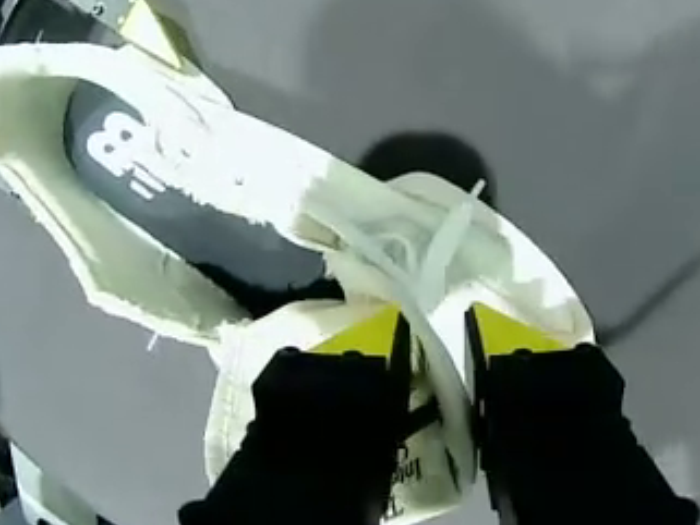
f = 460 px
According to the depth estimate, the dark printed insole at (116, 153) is 20 cm from the camera.
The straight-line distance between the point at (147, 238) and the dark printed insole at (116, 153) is 4 cm.
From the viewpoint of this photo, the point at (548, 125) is 20 cm away.
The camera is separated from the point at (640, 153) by 19 cm.
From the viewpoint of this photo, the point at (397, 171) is 22 cm away.
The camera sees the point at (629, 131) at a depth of 19 cm.
